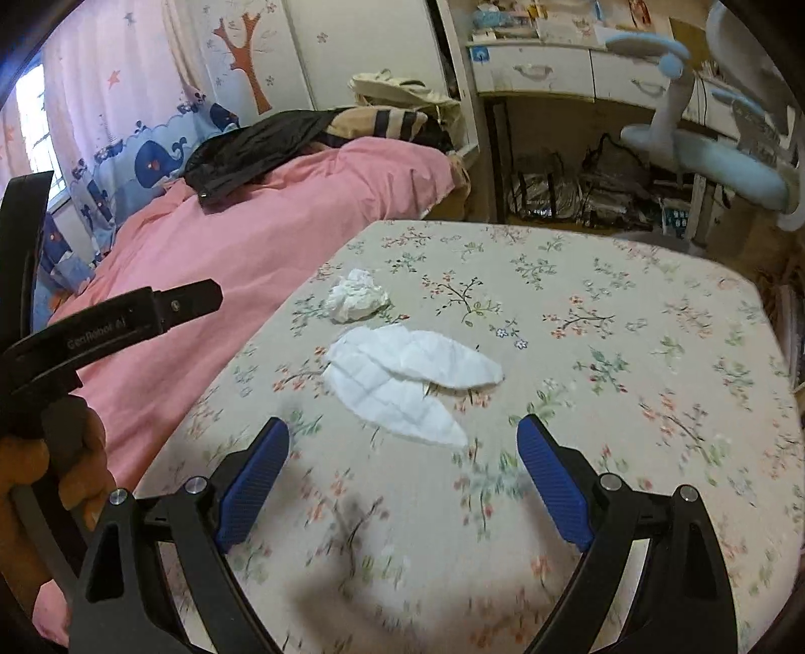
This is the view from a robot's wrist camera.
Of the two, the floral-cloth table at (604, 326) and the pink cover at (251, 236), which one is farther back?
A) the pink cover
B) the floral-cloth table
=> A) the pink cover
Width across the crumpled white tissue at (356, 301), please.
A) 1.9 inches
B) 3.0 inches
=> A) 1.9 inches
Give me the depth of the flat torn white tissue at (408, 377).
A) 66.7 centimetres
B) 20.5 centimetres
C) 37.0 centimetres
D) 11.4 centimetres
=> B) 20.5 centimetres
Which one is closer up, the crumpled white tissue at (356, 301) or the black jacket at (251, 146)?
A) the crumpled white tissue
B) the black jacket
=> A) the crumpled white tissue
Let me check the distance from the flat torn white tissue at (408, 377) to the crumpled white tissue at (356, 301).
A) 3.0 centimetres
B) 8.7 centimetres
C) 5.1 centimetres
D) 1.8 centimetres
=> B) 8.7 centimetres
